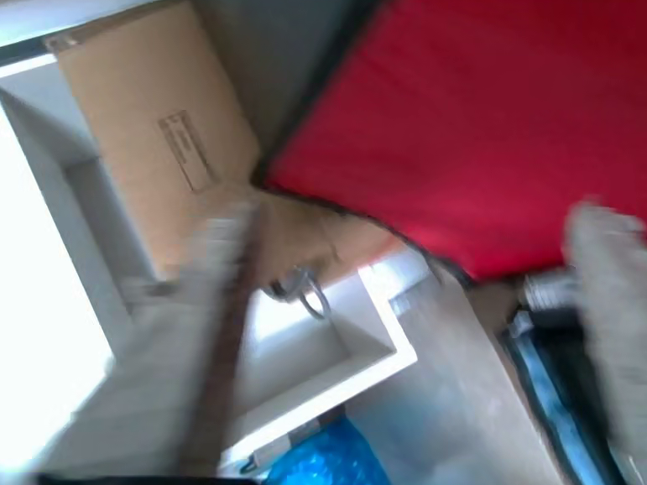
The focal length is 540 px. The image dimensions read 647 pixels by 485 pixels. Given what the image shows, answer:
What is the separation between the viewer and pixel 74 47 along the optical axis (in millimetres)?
442

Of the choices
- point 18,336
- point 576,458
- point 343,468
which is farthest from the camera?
point 343,468

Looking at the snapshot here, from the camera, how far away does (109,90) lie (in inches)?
17.20

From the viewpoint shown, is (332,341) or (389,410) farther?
(389,410)

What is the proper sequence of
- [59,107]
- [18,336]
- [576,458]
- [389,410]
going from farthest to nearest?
[389,410]
[18,336]
[59,107]
[576,458]

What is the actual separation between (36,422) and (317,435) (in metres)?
1.138

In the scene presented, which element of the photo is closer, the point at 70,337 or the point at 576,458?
the point at 576,458

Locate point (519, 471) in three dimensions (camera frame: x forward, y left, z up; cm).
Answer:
(81.7, -30.9, -36.3)

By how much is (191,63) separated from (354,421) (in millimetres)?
1674

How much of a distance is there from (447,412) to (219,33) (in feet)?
2.814

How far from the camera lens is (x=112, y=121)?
43.3 centimetres

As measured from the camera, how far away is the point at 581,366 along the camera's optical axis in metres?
0.336

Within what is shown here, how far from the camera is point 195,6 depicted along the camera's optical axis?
44.6cm

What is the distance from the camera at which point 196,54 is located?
1.463 ft

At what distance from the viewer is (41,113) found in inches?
31.91

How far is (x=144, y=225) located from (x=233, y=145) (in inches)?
3.59

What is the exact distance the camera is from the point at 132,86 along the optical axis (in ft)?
1.441

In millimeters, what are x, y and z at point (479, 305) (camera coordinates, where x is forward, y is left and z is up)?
(755, -224, -91)

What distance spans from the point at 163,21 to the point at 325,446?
1.742 m

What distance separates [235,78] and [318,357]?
686mm

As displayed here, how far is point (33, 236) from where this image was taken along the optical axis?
40.07 inches

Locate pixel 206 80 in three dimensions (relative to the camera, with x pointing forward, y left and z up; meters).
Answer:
(0.442, 0.093, 0.128)

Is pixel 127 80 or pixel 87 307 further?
pixel 87 307
